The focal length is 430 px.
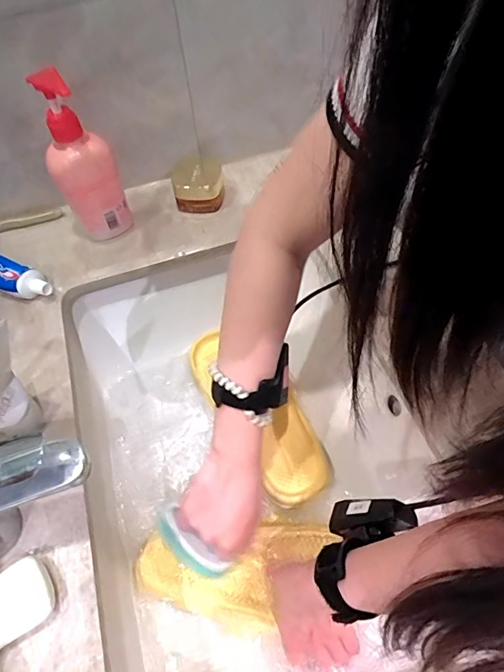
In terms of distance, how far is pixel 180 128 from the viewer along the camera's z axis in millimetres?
548

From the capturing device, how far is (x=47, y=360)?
455 mm

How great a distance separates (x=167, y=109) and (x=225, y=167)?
0.103 metres

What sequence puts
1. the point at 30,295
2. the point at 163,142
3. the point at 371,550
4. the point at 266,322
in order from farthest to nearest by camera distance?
the point at 163,142 > the point at 30,295 > the point at 266,322 > the point at 371,550

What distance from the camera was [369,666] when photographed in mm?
405

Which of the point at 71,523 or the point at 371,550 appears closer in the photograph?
the point at 371,550

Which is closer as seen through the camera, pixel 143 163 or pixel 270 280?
pixel 270 280

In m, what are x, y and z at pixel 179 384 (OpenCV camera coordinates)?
(-0.103, 0.069, 0.605)

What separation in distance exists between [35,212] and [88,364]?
0.222 meters

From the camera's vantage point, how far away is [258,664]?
0.430 metres

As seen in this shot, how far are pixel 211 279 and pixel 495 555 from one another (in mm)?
463

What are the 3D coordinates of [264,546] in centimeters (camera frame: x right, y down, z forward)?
(1.4, 23.2, 47.2)

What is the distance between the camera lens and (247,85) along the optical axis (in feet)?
1.755

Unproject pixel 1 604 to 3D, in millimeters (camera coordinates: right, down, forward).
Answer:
(-187, 200, 319)

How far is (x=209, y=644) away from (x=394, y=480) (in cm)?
25.7

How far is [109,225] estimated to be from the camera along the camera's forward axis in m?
0.533

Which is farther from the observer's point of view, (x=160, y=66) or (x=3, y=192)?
(x=3, y=192)

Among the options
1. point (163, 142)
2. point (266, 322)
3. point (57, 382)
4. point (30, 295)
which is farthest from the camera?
point (163, 142)

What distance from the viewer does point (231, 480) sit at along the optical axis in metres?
0.420

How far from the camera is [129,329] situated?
0.578 metres

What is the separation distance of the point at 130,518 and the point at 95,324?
24.7 centimetres

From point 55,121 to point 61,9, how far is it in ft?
0.347

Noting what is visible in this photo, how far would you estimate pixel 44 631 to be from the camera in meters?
0.323
